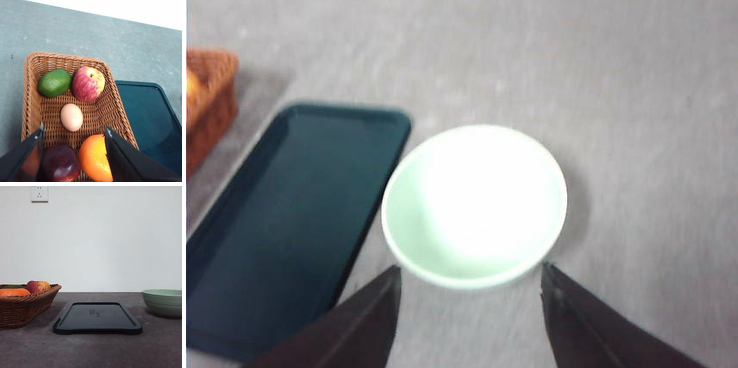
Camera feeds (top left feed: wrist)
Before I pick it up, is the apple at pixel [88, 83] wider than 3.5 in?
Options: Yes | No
No
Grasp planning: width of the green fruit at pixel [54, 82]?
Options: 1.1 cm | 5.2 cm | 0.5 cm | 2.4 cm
5.2 cm
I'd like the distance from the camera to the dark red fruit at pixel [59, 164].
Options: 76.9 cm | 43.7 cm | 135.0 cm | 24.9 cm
24.9 cm
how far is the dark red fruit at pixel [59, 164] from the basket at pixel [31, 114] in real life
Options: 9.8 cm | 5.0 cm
9.8 cm
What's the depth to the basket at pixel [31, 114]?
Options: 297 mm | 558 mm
297 mm
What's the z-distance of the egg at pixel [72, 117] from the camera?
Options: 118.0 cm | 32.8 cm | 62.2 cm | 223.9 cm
32.8 cm
